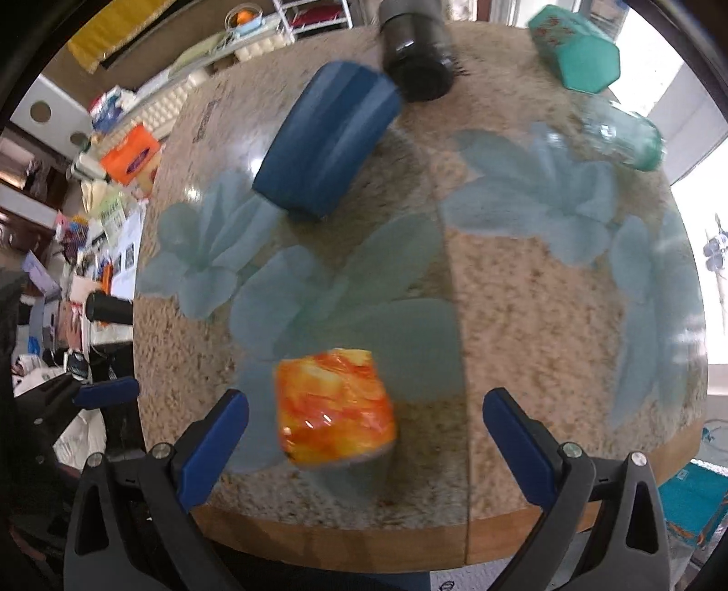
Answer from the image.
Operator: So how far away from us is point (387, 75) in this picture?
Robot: Looks like 18.4 centimetres.
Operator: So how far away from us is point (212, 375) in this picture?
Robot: Looks like 20.3 centimetres.
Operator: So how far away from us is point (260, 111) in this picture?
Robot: Looks like 25.4 centimetres.
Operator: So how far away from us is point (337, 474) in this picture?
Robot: Looks like 17.3 centimetres.
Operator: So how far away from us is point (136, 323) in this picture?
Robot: Looks like 23.0 centimetres.
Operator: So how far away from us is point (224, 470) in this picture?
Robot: Looks like 18.7 centimetres.
